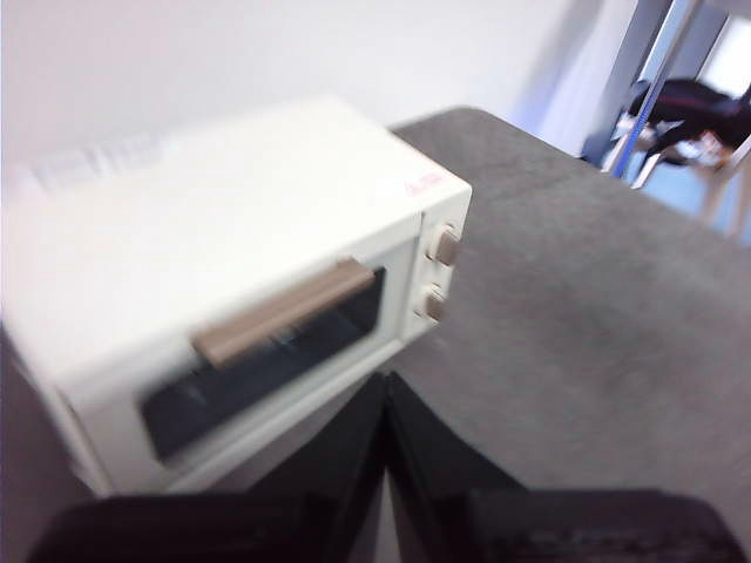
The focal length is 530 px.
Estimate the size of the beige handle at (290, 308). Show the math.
Actual size ≈ 13.3 cm
Endpoints: (201, 353), (369, 269)
Apparent size = √((369 − 201)² + (353 − 269)²) = 188 px
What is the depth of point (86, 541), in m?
0.05
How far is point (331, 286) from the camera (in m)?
0.38
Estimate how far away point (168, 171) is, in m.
0.44
